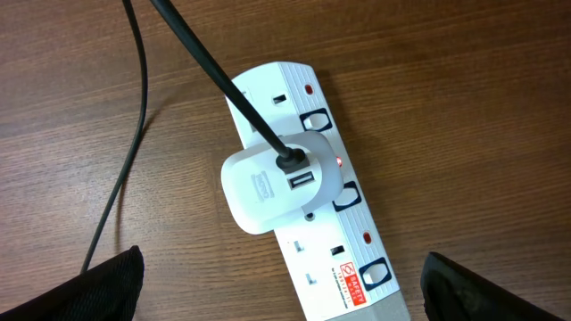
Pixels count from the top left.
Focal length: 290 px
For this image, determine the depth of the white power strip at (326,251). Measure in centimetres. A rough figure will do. 19 centimetres
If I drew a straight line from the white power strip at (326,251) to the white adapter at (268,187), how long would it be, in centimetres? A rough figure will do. 6 centimetres
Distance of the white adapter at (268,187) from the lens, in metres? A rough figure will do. 0.16 metres
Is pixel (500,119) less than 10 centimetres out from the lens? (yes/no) No
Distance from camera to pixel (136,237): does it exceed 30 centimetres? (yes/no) No
